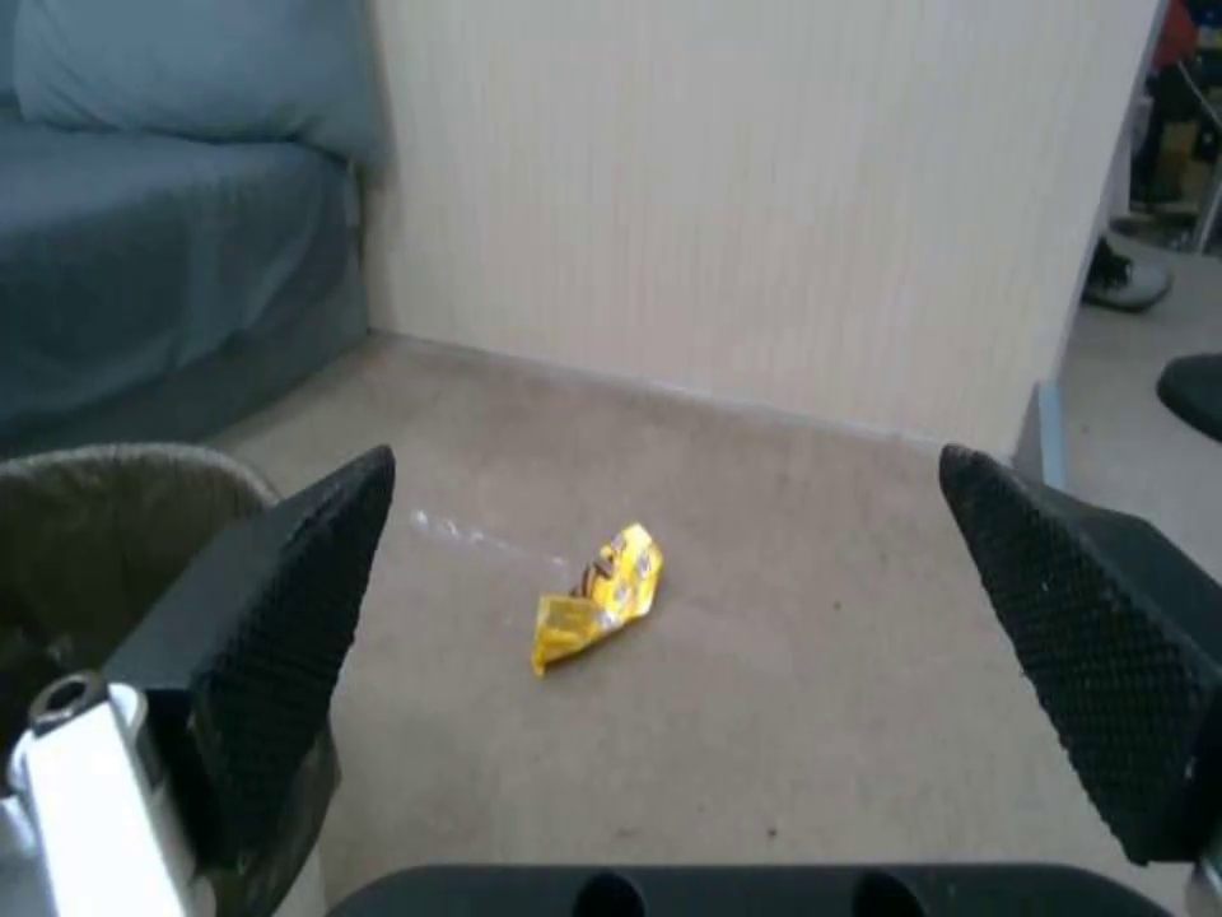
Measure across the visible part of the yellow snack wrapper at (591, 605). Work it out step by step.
True size ≈ 18.8 cm
Endpoints: (532, 655), (659, 551)
Apparent size = √((659 − 532)² + (655 − 551)²) = 164 px
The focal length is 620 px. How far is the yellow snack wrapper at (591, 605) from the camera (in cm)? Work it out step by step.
Depth = focal length × true size ÷ apparent size = 620 × 18.8 ÷ 164 = 71.1 cm
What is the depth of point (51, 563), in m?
0.382
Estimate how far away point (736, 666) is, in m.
0.664
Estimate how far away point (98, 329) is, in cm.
75.2
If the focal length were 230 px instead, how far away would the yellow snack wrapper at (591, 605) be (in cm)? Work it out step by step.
Depth = focal length × true size ÷ apparent size = 230 × 18.8 ÷ 164 = 26.4 cm
